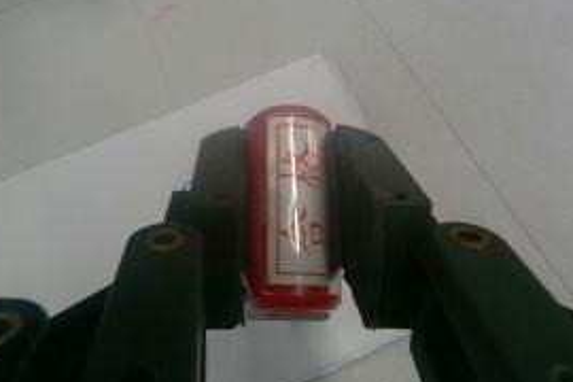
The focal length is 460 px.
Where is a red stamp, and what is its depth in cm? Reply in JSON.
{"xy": [291, 204], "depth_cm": 9.0}
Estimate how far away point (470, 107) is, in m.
0.18
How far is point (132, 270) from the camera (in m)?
0.06
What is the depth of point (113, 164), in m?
0.18
